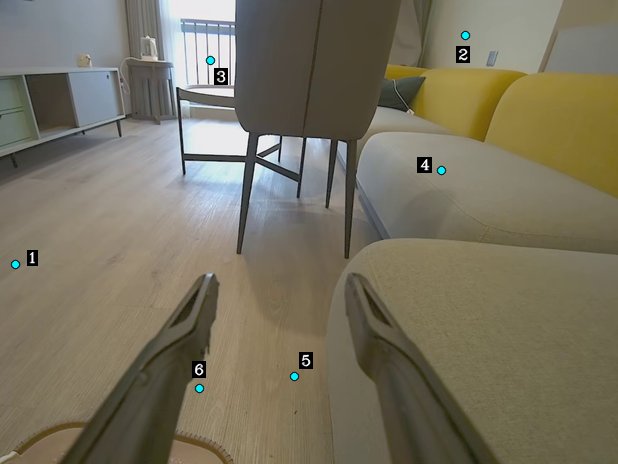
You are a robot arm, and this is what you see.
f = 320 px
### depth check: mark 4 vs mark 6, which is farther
Mark 4

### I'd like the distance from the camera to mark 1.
36.2 inches

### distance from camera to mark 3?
141.1 inches

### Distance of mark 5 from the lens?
27.0 inches

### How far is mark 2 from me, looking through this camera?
105.4 inches

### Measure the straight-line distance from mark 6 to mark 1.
31.6 inches

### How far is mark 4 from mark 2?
94.0 inches

